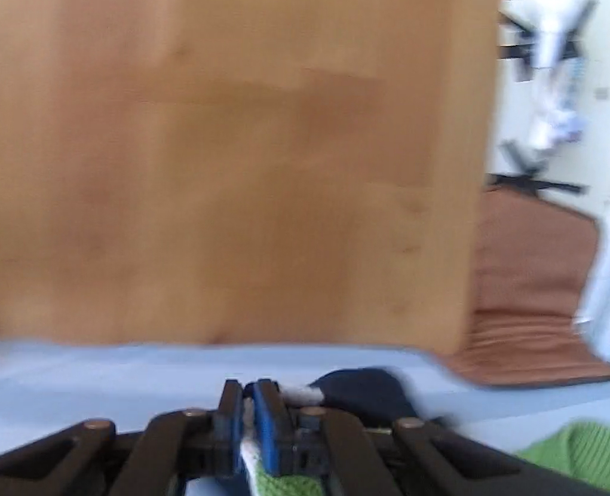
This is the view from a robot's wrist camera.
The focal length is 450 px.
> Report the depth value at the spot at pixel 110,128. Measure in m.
0.430 meters.
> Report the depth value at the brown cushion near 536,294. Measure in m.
0.657 meters.
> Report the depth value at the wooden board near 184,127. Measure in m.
0.453 meters.
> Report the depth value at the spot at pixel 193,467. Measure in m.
0.090 meters.
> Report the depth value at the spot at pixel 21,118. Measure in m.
0.394 meters.
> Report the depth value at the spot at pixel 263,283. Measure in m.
0.536 meters.
